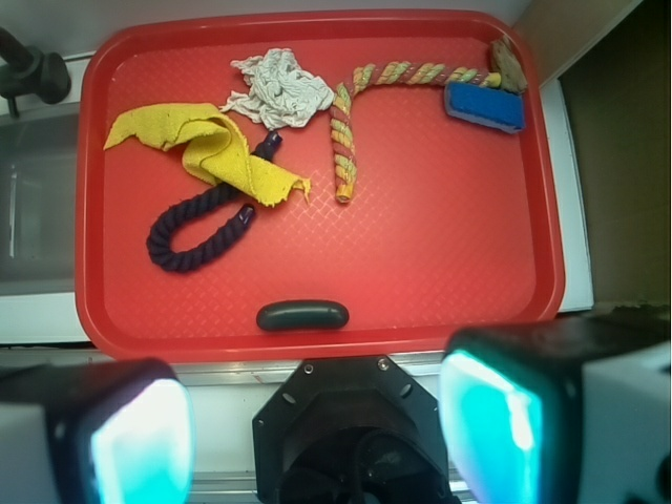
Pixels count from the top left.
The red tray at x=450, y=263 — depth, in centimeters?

about 29.8 centimeters

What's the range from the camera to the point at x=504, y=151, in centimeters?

about 30.7 centimeters

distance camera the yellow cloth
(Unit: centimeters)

about 27.6 centimeters

